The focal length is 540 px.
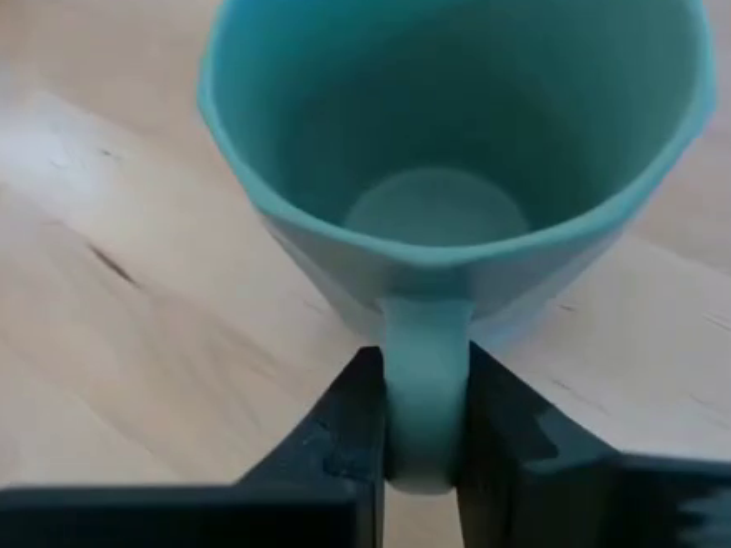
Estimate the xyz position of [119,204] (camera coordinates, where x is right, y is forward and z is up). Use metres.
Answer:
(-0.095, 0.207, 0.027)

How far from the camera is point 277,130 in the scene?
0.120 meters

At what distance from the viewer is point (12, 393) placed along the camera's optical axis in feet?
0.585

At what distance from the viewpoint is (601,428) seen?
150 millimetres

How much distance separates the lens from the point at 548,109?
13.7 cm

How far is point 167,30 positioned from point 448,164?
6.19 inches

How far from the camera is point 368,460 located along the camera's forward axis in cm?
6.3

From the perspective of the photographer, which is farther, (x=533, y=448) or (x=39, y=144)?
(x=39, y=144)

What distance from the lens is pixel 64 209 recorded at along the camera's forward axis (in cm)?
20.9

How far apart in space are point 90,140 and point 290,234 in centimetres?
17.7

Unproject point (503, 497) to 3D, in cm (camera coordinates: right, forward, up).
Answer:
(1.8, 6.9, -2.9)

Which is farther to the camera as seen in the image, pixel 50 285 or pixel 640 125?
pixel 50 285

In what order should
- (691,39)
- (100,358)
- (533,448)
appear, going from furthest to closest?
(100,358)
(691,39)
(533,448)

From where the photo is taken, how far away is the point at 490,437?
73 millimetres

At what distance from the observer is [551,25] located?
0.120 m

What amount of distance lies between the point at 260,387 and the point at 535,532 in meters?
0.120

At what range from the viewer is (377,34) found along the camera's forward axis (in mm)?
130

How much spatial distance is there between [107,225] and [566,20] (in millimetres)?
169

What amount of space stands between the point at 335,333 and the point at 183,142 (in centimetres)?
10.5

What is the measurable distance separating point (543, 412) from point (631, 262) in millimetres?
113

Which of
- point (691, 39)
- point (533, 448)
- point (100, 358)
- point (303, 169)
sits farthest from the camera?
point (100, 358)

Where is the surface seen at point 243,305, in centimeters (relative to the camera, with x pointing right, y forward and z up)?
(-4.1, 18.1, -1.1)
